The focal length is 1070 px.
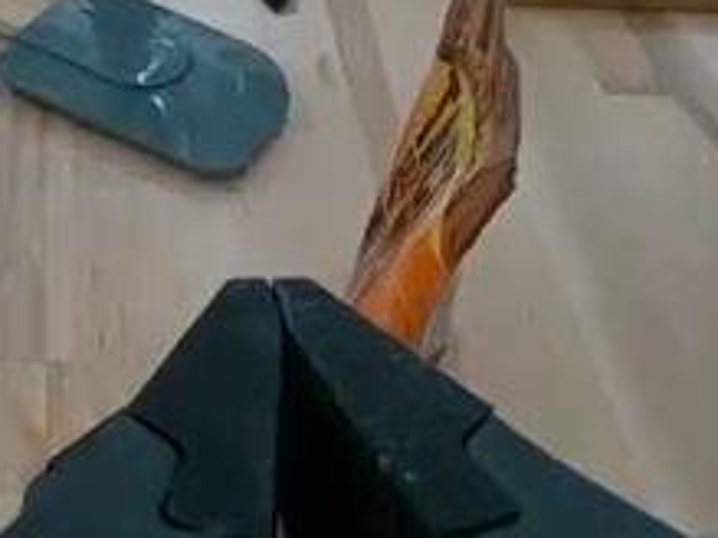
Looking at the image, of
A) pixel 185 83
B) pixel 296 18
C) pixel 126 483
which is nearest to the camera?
pixel 126 483

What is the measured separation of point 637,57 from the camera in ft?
1.288

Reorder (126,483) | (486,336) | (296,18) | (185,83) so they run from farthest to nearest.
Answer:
(296,18) → (185,83) → (486,336) → (126,483)

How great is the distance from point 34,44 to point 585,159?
176 millimetres

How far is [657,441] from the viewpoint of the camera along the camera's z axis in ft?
0.914

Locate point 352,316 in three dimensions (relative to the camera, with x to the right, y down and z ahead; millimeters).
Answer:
(-1, 4, 97)

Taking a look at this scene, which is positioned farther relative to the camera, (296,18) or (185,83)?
(296,18)

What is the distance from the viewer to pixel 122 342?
0.263 m

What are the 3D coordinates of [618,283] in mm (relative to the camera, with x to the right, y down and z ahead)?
(69, 3, 312)

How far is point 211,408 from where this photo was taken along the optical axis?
0.076m

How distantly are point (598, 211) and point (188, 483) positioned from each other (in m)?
0.279

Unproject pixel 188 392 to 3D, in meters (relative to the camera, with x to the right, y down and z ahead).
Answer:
(-0.013, 0.009, 0.078)

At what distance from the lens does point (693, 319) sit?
1.013ft

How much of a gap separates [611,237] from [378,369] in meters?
0.250

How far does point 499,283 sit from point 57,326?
0.391 feet

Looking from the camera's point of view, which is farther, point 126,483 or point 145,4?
point 145,4

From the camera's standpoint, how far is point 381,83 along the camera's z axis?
0.354m

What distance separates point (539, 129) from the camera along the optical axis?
0.353m

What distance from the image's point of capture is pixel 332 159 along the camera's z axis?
1.064 ft

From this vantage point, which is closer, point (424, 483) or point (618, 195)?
point (424, 483)

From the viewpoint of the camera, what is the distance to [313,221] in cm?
30.3

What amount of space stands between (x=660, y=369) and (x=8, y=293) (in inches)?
6.63

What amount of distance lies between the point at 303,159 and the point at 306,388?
24.0 centimetres
